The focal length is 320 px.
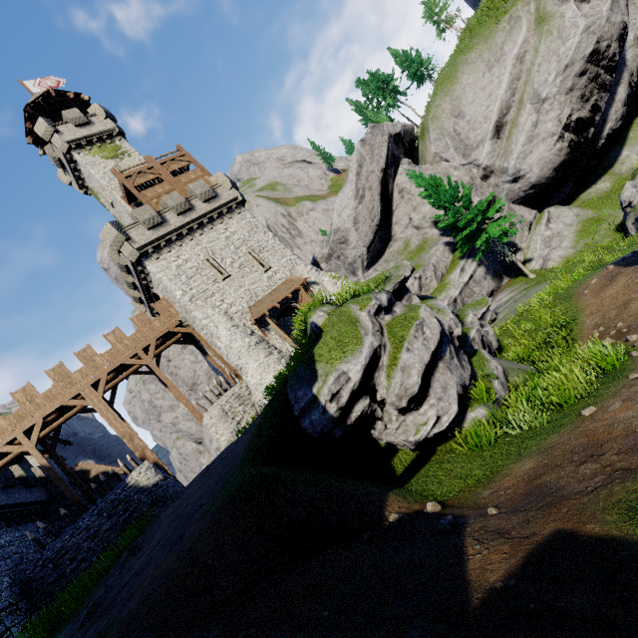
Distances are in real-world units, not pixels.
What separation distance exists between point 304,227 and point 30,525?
4812 centimetres

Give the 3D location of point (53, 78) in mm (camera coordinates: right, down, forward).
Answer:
(-30033, -27216, 36062)

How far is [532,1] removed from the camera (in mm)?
28984

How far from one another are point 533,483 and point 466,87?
1546 inches

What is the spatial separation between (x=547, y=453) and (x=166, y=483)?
20930 millimetres

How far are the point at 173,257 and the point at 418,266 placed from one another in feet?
69.6

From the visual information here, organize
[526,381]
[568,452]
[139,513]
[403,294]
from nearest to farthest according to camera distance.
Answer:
[568,452] < [526,381] < [403,294] < [139,513]

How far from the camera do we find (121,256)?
81.5ft

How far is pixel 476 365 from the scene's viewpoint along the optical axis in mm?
11641

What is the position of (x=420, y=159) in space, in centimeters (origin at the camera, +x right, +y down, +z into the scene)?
(1229, -1944, 3875)

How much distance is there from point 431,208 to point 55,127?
1445 inches

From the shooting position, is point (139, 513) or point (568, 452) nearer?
point (568, 452)

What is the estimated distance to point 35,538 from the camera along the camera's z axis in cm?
1730

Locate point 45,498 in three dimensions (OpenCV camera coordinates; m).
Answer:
(-20.68, 13.60, 24.11)

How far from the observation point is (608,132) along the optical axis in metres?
28.7

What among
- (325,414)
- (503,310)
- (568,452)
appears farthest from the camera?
(503,310)

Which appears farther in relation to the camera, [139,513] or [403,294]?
[139,513]

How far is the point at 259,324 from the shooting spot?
23719 millimetres

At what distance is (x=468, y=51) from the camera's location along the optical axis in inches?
1313

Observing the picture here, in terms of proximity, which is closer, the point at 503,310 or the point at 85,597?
the point at 85,597

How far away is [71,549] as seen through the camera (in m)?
17.3

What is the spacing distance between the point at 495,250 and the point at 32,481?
41805 millimetres

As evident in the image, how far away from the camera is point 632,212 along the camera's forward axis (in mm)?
23188
